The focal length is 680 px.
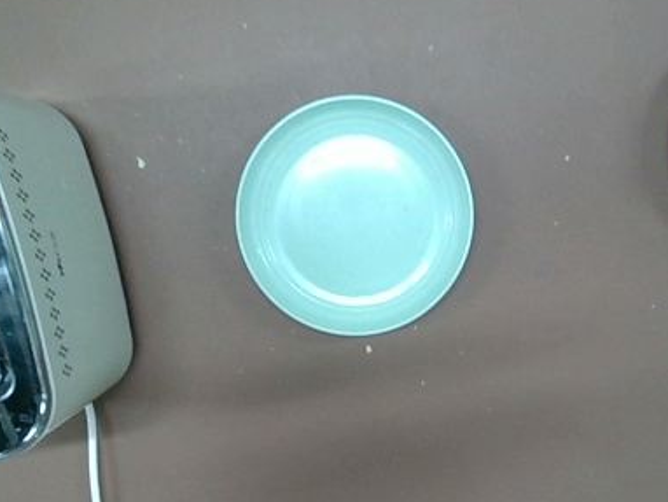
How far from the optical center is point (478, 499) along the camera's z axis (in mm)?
616

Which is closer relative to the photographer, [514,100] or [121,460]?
[514,100]

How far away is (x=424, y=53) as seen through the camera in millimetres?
586

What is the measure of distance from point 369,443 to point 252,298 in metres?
0.172

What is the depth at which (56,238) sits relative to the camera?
1.618 feet

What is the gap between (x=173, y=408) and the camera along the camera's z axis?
62.2cm

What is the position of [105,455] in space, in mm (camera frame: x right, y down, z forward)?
(-212, 191, 628)

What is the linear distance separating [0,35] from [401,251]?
380 millimetres

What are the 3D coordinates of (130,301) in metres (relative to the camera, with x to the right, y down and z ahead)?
(-0.181, 0.046, 0.614)

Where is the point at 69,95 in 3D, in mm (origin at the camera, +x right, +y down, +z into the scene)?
(-223, -130, 601)

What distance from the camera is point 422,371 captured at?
608 millimetres

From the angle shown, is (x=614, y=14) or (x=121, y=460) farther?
(x=121, y=460)

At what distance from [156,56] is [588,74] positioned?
14.41 inches

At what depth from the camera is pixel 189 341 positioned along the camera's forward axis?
61.5cm

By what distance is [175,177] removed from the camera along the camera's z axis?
603mm

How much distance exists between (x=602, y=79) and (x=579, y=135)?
50 mm

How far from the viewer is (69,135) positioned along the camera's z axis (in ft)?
1.862

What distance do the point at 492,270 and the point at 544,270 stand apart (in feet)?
0.155

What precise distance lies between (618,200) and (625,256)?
0.165ft

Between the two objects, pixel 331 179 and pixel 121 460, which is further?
pixel 121 460

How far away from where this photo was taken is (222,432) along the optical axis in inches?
24.47
